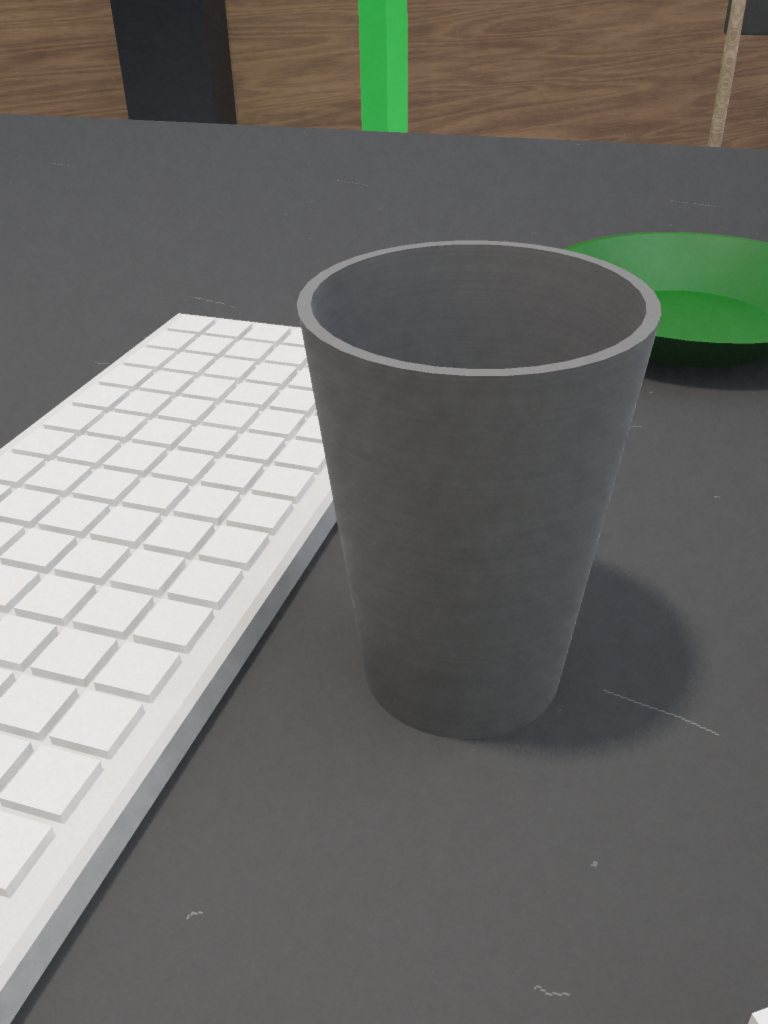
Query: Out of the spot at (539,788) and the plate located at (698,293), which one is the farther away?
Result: The plate located at (698,293).
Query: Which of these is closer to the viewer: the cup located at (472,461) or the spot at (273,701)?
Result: The cup located at (472,461).
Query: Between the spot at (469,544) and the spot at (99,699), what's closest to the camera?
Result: The spot at (469,544).
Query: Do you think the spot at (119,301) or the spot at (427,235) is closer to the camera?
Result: The spot at (119,301).
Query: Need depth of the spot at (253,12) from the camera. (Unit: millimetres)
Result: About 2473 millimeters.
